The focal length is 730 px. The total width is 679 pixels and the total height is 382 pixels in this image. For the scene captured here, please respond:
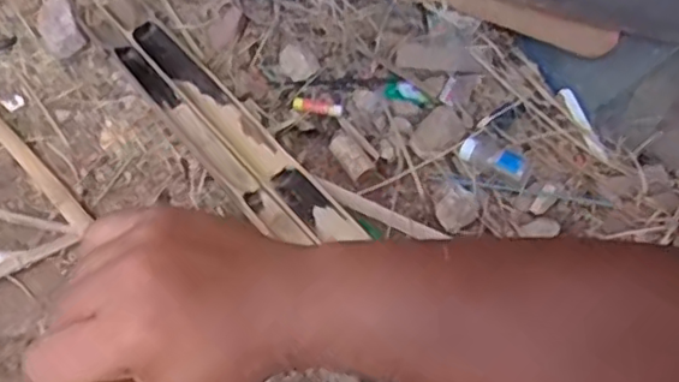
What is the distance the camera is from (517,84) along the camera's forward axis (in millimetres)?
1041

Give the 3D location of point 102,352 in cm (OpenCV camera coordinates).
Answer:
(-9.6, 6.5, 30.4)

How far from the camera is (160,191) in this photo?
1075mm

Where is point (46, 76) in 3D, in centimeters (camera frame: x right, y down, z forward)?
(-47.3, -18.7, 120.0)

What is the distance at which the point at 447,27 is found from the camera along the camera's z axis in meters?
1.103

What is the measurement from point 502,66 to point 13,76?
0.784 meters

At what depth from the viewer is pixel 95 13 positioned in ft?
3.961

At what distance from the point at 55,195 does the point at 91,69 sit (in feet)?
0.788

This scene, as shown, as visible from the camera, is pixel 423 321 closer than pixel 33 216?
Yes

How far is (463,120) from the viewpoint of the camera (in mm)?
1043

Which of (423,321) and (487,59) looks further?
(487,59)

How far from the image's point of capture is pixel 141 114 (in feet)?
3.691

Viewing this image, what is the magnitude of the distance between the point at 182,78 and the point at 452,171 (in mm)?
432

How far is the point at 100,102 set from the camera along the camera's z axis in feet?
3.798

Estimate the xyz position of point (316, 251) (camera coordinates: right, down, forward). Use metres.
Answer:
(-0.011, 0.029, 0.351)

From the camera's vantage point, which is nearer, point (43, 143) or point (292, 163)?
point (292, 163)

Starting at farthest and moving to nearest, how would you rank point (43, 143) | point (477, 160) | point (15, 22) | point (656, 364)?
point (15, 22) → point (43, 143) → point (477, 160) → point (656, 364)

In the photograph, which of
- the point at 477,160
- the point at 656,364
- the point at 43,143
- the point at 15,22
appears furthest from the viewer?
the point at 15,22

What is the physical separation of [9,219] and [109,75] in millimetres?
271

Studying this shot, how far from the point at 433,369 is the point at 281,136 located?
768mm

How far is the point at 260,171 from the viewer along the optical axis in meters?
1.012

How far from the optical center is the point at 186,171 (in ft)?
3.534

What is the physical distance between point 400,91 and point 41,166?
1.766 feet
